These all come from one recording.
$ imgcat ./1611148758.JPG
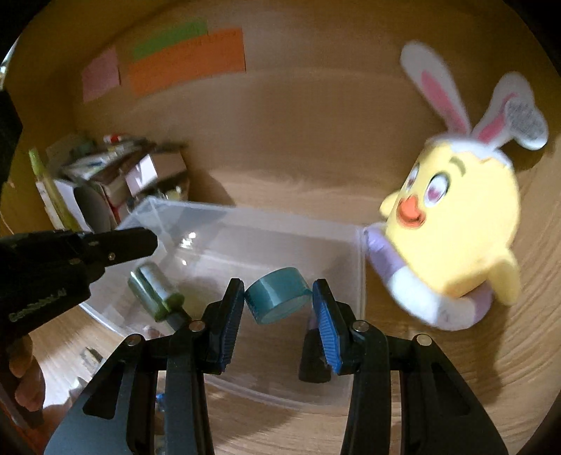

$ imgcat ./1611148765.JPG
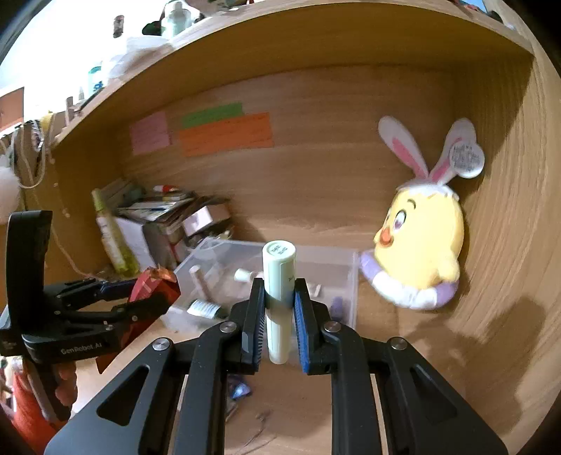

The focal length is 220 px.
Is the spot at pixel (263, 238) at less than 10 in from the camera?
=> no
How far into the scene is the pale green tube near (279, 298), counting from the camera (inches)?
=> 4.2
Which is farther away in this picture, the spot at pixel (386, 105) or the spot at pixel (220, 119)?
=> spot at pixel (220, 119)
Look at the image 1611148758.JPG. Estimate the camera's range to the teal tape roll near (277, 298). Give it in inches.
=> 4.3
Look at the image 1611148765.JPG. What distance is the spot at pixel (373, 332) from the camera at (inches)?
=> 10.0
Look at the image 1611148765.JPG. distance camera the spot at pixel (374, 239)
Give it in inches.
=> 14.5
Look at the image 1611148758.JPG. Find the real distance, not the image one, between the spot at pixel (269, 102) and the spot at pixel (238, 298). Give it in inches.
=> 9.1
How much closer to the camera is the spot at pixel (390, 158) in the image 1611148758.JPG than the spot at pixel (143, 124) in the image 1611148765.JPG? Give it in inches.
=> 6.9
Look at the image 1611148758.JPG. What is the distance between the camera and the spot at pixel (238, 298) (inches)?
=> 4.1
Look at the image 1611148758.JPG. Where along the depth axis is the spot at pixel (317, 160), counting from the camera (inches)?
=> 10.5
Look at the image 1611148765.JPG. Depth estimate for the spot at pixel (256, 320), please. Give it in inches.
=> 3.3
